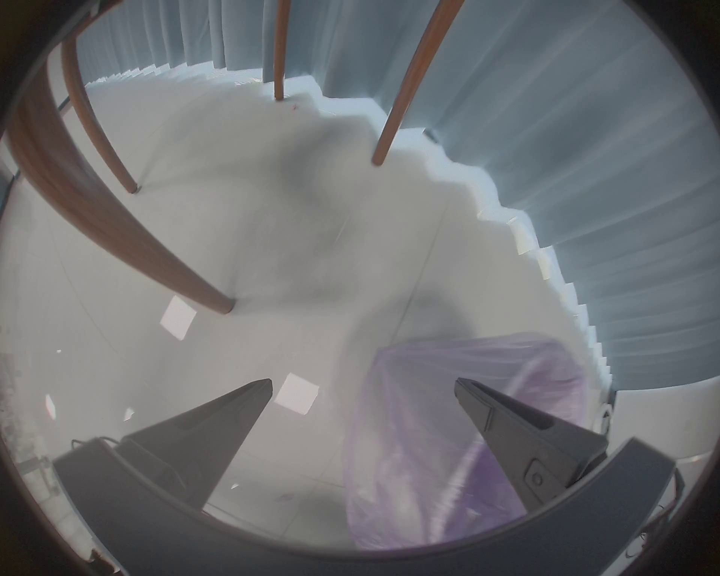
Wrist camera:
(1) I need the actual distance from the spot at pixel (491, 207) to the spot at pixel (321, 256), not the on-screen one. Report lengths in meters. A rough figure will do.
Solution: 0.52 m
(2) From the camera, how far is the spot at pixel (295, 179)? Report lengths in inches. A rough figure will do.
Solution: 13 in
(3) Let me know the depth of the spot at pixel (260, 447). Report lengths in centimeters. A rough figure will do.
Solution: 24 cm
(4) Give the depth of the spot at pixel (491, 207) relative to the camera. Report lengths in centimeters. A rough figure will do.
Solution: 49 cm
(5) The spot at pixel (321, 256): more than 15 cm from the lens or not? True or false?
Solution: true
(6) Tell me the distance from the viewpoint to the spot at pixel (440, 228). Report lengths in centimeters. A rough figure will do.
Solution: 41 cm
